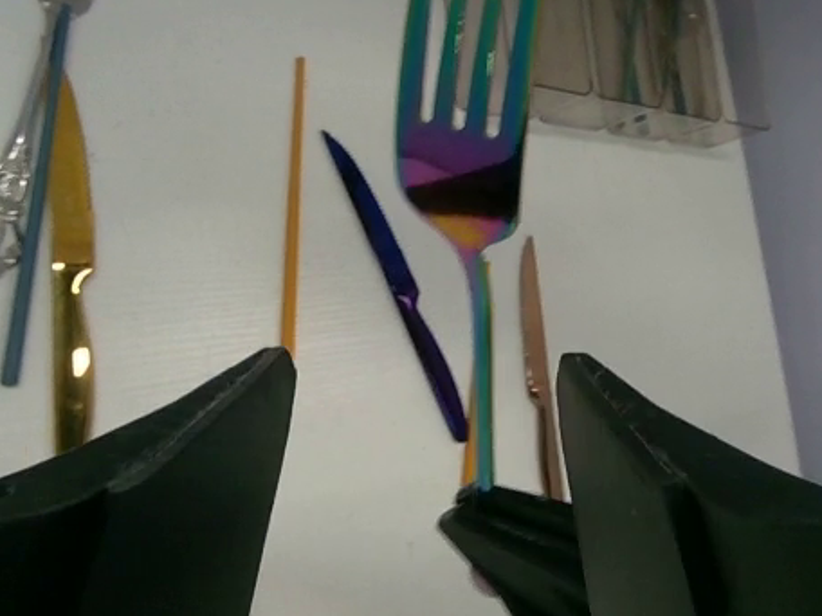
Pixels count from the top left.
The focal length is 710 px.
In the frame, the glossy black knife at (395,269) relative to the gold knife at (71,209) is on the right.
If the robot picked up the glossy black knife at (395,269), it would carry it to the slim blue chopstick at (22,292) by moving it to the left in the frame.
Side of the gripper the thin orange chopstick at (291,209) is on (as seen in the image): left
